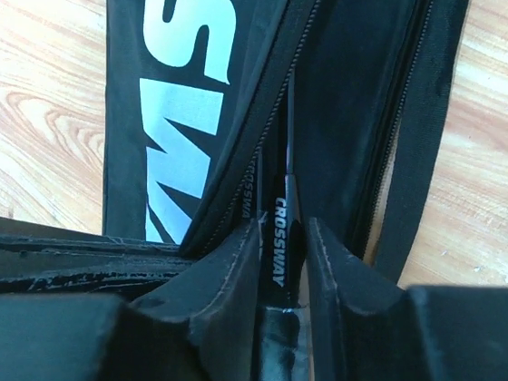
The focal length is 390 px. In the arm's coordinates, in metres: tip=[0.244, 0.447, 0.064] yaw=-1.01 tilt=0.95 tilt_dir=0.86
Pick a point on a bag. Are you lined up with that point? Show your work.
Bag: at (218, 28)
Spot straight below the gripper: (308, 218)
Gap right in the image ≈ -0.019 m
Gap up in the image ≈ 0.078 m
Image right, in the arm's axes = (cos(yaw), sin(yaw)) = (cos(-1.01), sin(-1.01)) = (0.532, -0.847)
Image up, in the arm's axes = (-sin(yaw), cos(yaw)) = (0.847, 0.532)
Move = gap right × image right + gap up × image up = -0.019 × (0.532, -0.847) + 0.078 × (0.847, 0.532) = (0.056, 0.058) m
Target = tip + move = (0.244, 0.447) + (0.056, 0.058) = (0.300, 0.505) m
Distance to move = √(0.056² + 0.058²) = 0.081 m
Lined up (within 0.02 m)? 0.081 ≥ 0.02, so no
